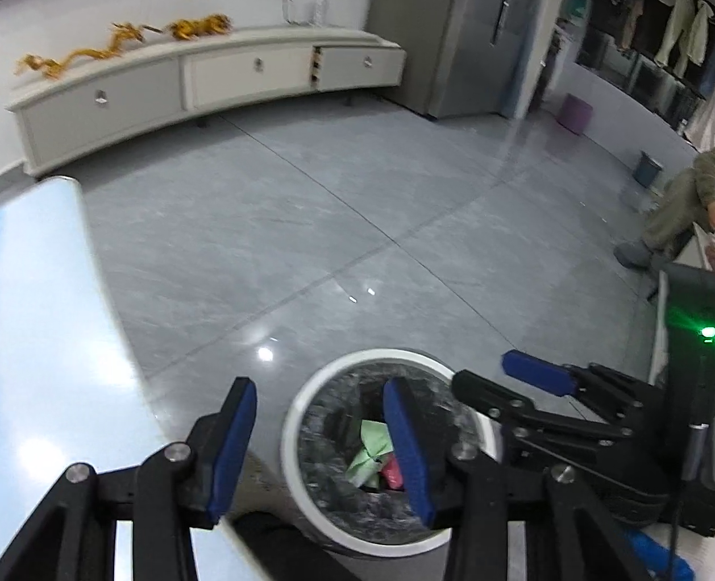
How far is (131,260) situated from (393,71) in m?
1.58

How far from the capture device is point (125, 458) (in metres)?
0.12

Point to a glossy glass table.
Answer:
[2,319]

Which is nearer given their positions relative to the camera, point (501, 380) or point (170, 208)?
point (501, 380)

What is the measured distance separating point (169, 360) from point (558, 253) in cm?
127.8

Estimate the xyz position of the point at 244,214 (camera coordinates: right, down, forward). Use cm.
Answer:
(-31.8, -22.0, 94.2)

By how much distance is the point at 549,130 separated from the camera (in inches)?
96.29

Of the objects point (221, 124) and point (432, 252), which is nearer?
point (432, 252)

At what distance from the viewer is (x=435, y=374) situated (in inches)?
16.56

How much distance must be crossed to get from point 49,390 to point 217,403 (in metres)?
0.49

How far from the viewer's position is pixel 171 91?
0.97 metres

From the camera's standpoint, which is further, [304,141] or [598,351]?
[304,141]

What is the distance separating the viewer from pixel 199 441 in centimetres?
7.9

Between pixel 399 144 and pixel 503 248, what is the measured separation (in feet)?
2.24

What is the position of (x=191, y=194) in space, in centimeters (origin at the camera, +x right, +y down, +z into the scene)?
(-50.8, -30.0, 96.3)

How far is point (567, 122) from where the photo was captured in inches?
107.14

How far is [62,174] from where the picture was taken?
932mm

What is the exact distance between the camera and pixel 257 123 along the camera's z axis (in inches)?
53.17
